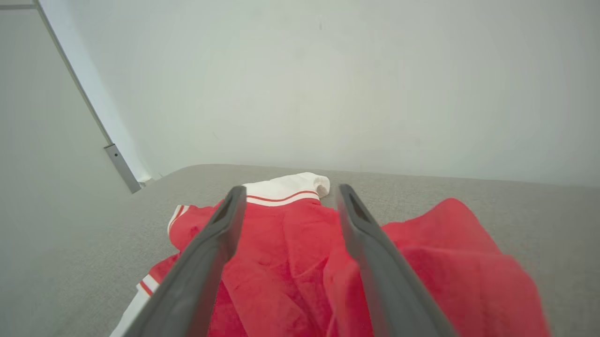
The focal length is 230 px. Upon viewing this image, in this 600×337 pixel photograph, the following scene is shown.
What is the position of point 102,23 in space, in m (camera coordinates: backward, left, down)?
(-0.723, 0.647, -0.531)

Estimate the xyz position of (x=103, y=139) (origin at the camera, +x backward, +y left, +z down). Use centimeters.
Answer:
(-92.5, 80.6, -18.6)

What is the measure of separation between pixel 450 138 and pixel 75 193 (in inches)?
45.09

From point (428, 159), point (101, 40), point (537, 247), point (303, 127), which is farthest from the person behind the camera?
point (101, 40)

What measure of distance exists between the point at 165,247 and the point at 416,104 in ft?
1.631

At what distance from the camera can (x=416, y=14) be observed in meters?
0.392

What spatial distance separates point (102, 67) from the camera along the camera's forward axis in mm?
838

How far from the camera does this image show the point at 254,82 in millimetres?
594

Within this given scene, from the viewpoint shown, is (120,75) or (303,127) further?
(120,75)

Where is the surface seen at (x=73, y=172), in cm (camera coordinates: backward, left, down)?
(-78.0, 79.1, -4.5)

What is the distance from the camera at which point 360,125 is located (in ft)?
1.727

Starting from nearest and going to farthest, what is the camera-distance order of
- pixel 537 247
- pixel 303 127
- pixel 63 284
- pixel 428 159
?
pixel 537 247 < pixel 63 284 < pixel 428 159 < pixel 303 127

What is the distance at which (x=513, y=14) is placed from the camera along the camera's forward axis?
337mm

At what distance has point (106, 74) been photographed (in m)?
0.845

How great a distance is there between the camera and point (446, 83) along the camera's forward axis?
1.376 ft

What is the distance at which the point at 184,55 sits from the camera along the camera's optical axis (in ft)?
2.132

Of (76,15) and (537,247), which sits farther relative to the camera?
(76,15)

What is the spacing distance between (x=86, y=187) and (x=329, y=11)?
3.276 ft

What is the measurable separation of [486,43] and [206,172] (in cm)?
56.1

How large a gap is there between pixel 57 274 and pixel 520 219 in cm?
54.6

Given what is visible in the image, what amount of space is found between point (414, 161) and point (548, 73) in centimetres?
25.3

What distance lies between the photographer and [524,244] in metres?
0.192
